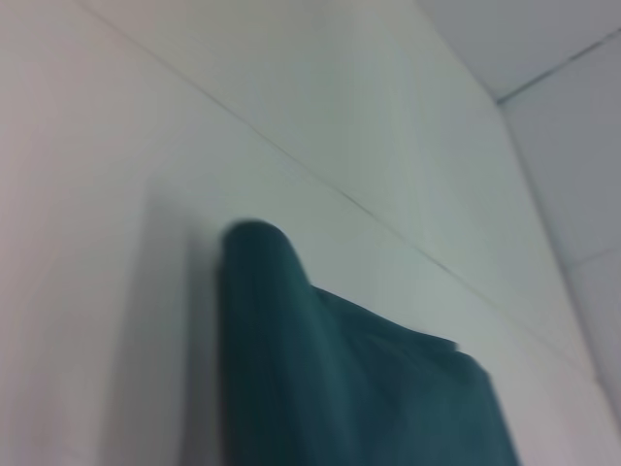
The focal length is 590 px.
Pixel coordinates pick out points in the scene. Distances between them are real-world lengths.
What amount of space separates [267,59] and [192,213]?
0.198 meters

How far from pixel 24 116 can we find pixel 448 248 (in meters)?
0.439

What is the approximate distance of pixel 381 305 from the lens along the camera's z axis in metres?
0.427

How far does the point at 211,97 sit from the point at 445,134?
48.2 centimetres

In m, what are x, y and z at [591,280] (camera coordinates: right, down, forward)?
(0.457, 0.069, 0.951)

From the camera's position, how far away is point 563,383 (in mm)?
715

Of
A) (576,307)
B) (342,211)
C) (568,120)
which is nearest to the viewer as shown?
(342,211)

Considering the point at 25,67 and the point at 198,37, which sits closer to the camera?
the point at 25,67

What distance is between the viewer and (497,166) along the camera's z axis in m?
0.950

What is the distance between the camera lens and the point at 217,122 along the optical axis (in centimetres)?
36.4

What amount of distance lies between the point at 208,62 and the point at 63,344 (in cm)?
23.0

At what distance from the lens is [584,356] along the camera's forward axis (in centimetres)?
86.0

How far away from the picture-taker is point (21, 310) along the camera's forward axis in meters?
0.211

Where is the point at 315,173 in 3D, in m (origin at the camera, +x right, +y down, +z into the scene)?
(0.008, -0.047, 0.439)

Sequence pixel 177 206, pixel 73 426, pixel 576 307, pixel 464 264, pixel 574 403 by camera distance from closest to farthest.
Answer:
pixel 73 426 → pixel 177 206 → pixel 464 264 → pixel 574 403 → pixel 576 307

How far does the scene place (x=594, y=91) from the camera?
3.512 ft

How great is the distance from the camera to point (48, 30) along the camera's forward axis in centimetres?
28.7

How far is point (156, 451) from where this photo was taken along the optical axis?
22.9 cm

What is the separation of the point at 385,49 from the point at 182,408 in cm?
59.6

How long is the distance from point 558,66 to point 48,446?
1.163m

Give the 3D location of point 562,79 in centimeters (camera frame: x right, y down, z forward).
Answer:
(48.5, -29.7, 112.3)

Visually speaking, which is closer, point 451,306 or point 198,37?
point 198,37
